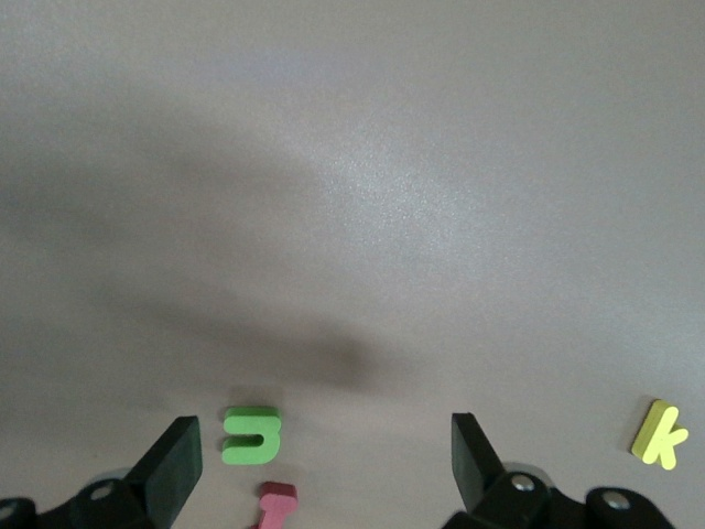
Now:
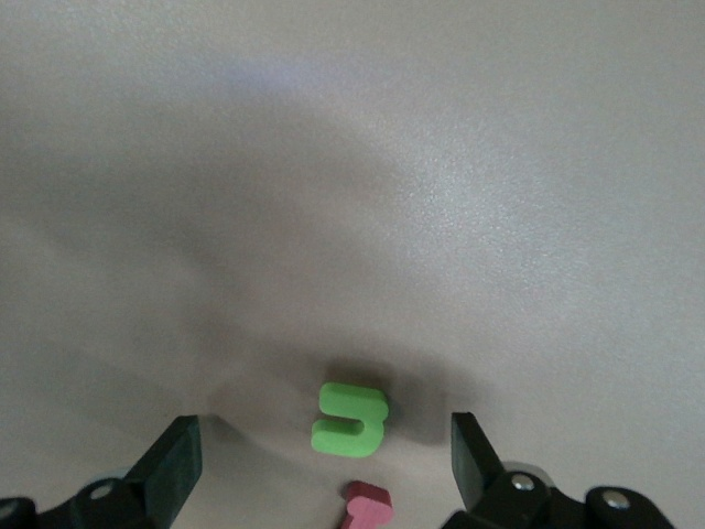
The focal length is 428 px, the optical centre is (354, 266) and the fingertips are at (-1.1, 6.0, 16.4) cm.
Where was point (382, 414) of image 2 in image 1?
[277, 427]
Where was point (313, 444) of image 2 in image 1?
[223, 459]
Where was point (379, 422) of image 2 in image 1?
[275, 433]
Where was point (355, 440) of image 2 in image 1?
[258, 450]
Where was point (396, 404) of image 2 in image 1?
[289, 415]
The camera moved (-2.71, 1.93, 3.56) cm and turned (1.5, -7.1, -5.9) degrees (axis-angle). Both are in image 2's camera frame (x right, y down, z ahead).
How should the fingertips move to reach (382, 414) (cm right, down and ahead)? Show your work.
In image 1: (277, 427)
Lens distortion: small
With the camera's turn undone = (277, 427) rotated by (-1.5, 7.1, 5.9) degrees = (314, 431)
Disparity in x = 314 − 382 = -68 px
Pixels from centre = 314 − 354 = -40 px
Depth = (focal length × move right − pixels from centre × move ahead) / disparity = (428 × (-2.71) − (-40) × 3.56) / (-68) = (-1159.88 − (-142.4)) / (-68) = -1017.48 / (-68) = 15.0 cm
Right of the camera = (x − centre x) × depth / focal length = (382 − 354) × 15.0 / 428 = 1.0 cm
Down from the camera = (y − centre y) × depth / focal length = (414 − 266) × 15.0 / 428 = 5.2 cm
From the fingertips = (right, down, depth) − fingertips = (1.0, 5.2, 15.0) − (-1.1, 6.0, 16.4) = (2.1, -0.8, -1.4) cm
Between the fingers? maybe
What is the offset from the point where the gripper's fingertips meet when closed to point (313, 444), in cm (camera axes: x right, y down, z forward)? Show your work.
In image 1: (223, 459)
Lens distortion: small
With the camera's turn undone = (223, 459) rotated by (-1.5, 7.1, 5.9) degrees = (259, 455)
Disparity in x = 259 − 313 = -54 px
Pixels from centre = 259 − 354 = -95 px
Depth = (focal length × move right − pixels from centre × move ahead) / disparity = (428 × (-2.71) − (-95) × 3.56) / (-54) = (-1159.88 − (-338.2)) / (-54) = -821.68 / (-54) = 15.2 cm
Right of the camera = (x − centre x) × depth / focal length = (313 − 354) × 15.2 / 428 = -1.5 cm
Down from the camera = (y − centre y) × depth / focal length = (444 − 266) × 15.2 / 428 = 6.3 cm
From the fingertips = (right, down, depth) − fingertips = (-1.5, 6.3, 15.2) − (-1.1, 6.0, 16.4) = (-0.4, 0.3, -1.2) cm
Between the fingers? yes
